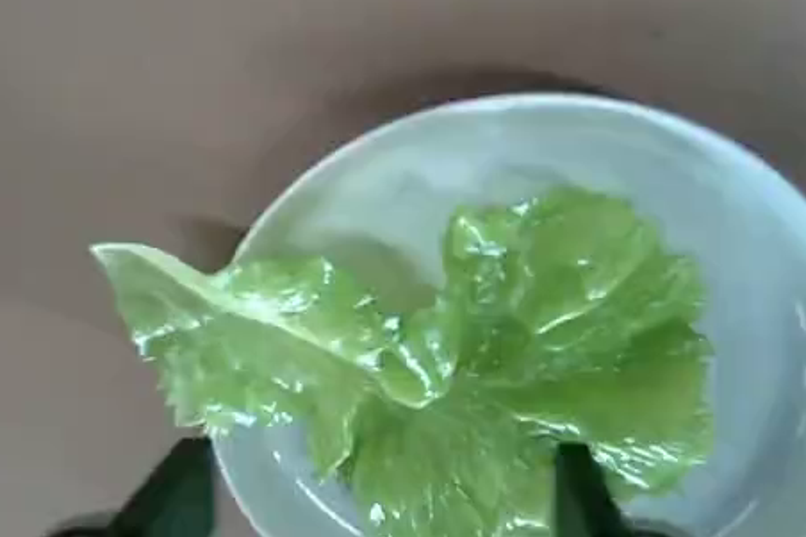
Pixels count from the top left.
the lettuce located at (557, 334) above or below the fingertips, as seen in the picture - Above.
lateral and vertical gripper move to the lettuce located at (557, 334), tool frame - 4 centimeters right and 2 centimeters up.
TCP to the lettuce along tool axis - 3 centimeters.
